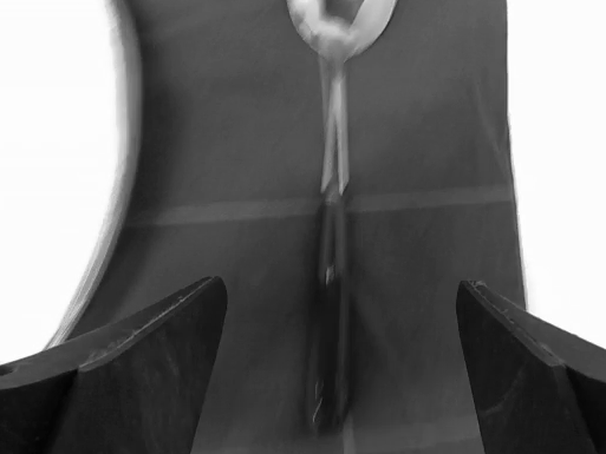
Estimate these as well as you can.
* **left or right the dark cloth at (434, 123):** right
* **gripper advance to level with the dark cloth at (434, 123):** 61 mm
